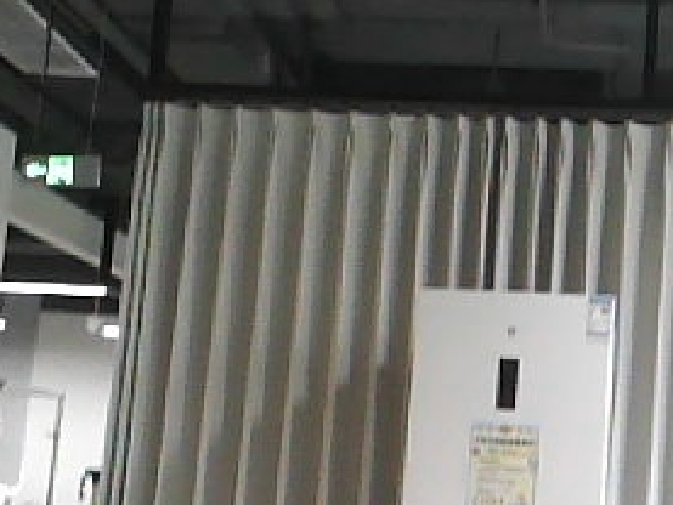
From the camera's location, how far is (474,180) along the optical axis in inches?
170.93

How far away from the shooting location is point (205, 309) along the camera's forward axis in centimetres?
451.0

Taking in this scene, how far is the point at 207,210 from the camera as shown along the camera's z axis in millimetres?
4599

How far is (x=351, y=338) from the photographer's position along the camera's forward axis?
4350 millimetres

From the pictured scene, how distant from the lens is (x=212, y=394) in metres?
4.414

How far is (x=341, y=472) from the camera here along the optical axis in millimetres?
4246

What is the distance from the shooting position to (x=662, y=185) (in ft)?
13.588

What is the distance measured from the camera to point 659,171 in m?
4.162
